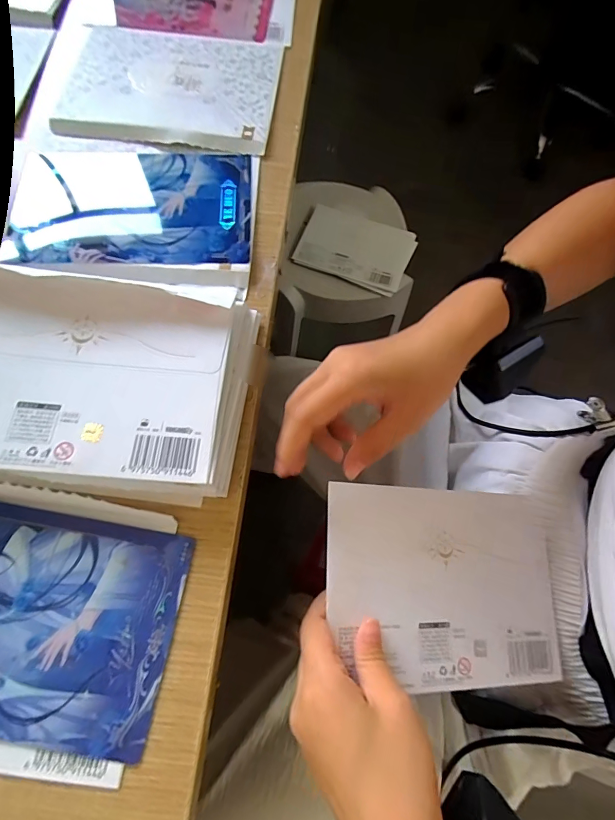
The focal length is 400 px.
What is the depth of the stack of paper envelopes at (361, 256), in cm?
66.4
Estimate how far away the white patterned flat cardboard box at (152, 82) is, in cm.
34.1
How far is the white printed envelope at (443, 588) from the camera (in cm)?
27.4
